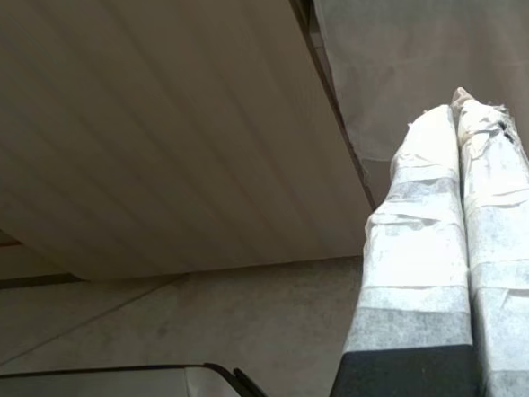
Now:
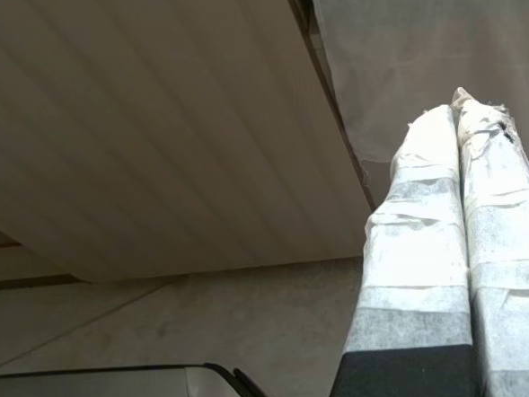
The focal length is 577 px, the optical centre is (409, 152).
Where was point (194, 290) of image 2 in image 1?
[194, 289]
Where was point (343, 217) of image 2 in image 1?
[343, 216]
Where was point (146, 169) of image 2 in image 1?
[147, 167]
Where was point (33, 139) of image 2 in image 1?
[35, 138]
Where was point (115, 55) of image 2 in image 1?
[116, 53]
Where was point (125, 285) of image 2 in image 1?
[125, 284]
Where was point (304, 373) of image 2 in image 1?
[305, 371]
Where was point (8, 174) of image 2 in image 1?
[9, 173]
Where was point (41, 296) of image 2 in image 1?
[42, 295]
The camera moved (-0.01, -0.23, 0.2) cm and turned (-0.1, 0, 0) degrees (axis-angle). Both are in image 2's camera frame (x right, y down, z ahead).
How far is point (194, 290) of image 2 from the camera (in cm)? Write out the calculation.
Same point in image 1: (194, 289)
Lens distortion: small
With the camera's turn undone = (194, 289) rotated by (0.1, 0, 0) degrees = (194, 288)
Parallax in y = 288 − 290 = -2 px, too small to triangulate
Estimated depth ≈ 78.2 cm
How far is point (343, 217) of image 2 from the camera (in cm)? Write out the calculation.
Same point in image 1: (343, 216)
Lens distortion: small
With the camera's turn undone = (343, 216) rotated by (0.1, 0, 0) degrees = (343, 215)
Parallax in y = 215 − 217 = -2 px, too small to triangulate
Estimated depth ≈ 63.9 cm
